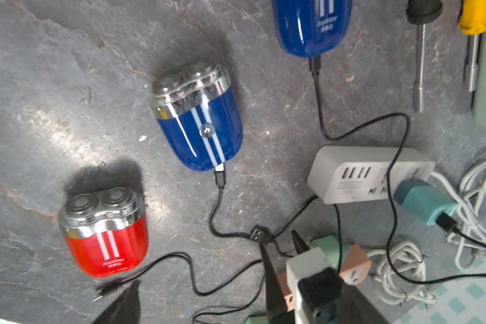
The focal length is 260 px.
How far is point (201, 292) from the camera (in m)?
0.315
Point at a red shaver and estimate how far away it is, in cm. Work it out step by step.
Position in the image: (104, 235)
Opposite edges: (97, 191), (111, 276)
Size in the image = sqrt((111 - 97)^2 + (276 - 191)^2) = 86 px
True size: about 6.6 cm
Distance from the camera = focal length * true size / size in the image = 260 * 6.6 / 86 = 20.0 cm
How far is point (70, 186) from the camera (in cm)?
19.6
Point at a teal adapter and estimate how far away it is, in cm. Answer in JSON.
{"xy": [424, 204], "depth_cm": 28.1}
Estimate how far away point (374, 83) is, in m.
0.258
